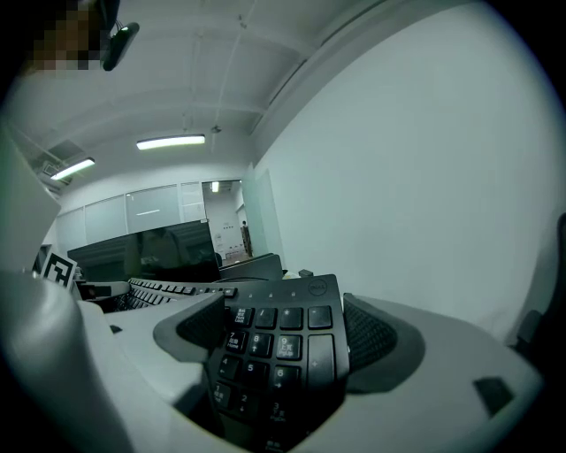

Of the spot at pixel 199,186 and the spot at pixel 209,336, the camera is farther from the spot at pixel 199,186.
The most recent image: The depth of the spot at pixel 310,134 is 4 feet.
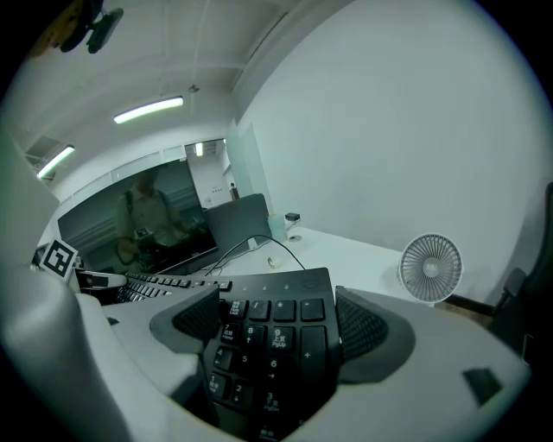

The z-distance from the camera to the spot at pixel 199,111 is 7 feet.
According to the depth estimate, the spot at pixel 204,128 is 7 feet from the camera.
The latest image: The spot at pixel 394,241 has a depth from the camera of 3 feet.
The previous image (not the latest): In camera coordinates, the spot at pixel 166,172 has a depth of 7 feet.
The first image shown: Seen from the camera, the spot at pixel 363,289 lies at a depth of 3 feet.
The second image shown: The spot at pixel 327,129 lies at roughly 3 feet from the camera.
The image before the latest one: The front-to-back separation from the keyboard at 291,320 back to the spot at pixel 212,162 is 8 feet.
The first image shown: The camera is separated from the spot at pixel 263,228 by 7 feet.
